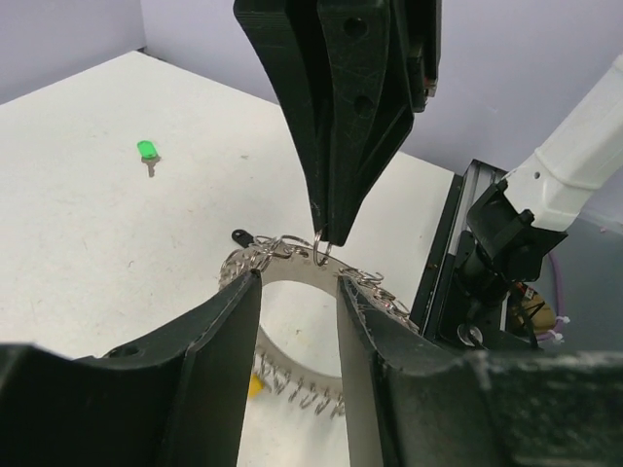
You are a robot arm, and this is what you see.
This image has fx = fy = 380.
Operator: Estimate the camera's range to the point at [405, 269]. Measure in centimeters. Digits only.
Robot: 50.2
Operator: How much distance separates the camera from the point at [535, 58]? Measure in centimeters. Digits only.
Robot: 55.8
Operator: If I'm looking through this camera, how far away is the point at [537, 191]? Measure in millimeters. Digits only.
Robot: 357
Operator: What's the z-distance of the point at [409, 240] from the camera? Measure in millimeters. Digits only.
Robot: 539
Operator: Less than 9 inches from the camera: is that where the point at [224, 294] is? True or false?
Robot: True.
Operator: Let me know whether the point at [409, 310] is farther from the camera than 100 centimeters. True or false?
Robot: False.
